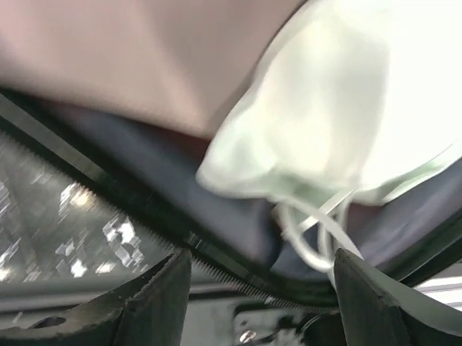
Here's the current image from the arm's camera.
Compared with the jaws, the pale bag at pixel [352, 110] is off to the right.
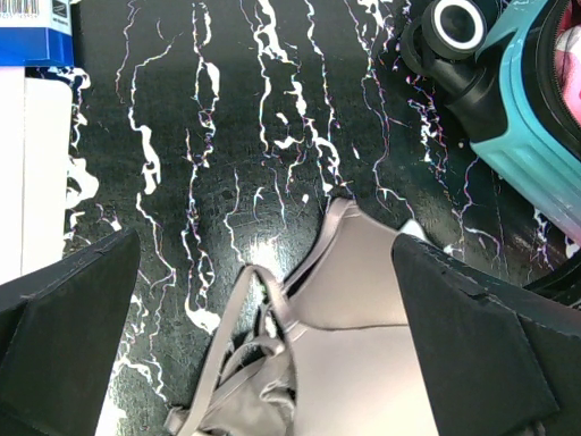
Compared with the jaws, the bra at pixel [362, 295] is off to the right.
